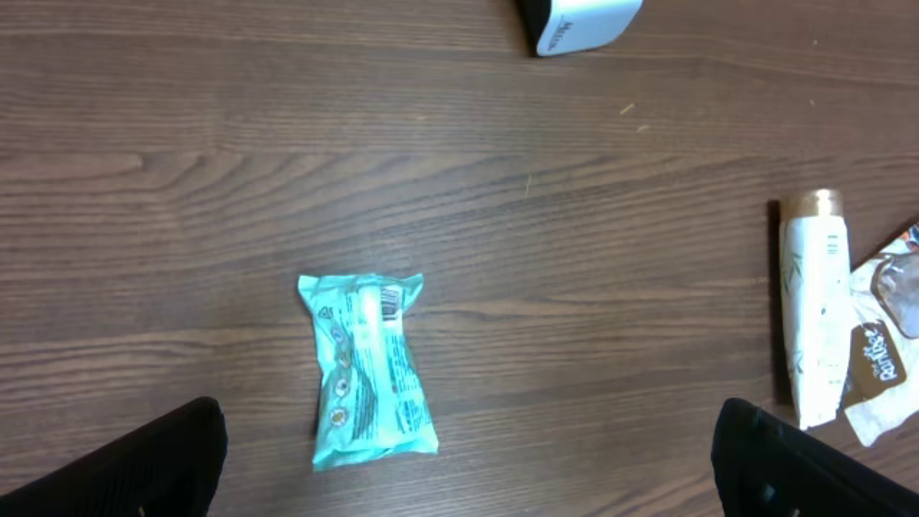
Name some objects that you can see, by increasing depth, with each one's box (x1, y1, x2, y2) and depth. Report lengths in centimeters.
1. teal plastic packet: [299, 274, 439, 471], 30.6 cm
2. white tube: [780, 190, 852, 429], 41.5 cm
3. white and brown packet: [843, 223, 919, 447], 44.4 cm

